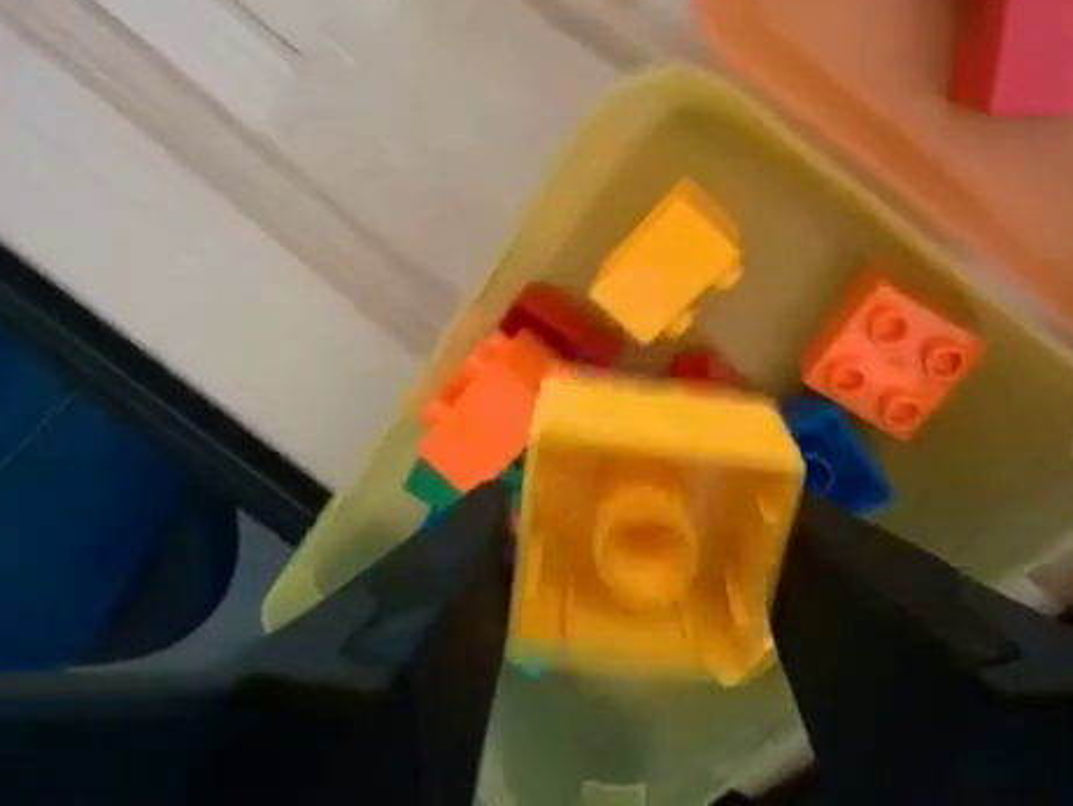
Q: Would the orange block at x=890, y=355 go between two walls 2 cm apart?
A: no
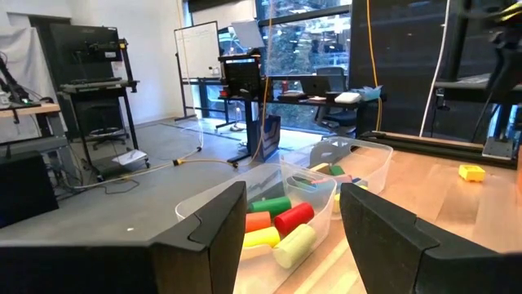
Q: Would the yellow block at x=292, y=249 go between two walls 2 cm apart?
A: no
